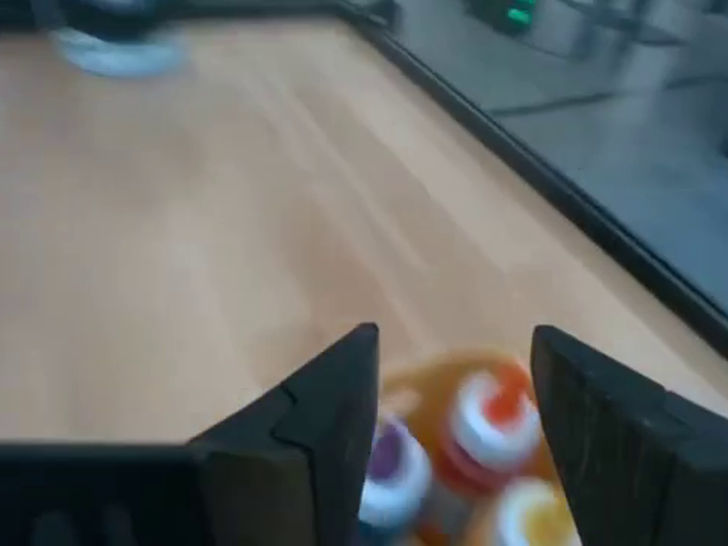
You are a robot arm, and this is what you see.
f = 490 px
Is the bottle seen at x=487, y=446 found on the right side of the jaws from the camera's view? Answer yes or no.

yes

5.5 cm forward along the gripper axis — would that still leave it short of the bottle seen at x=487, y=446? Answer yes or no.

no

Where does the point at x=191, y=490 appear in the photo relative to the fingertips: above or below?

below

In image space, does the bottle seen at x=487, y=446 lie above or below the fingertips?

below

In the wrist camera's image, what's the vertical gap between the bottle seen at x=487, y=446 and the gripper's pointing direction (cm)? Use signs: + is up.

-5.9

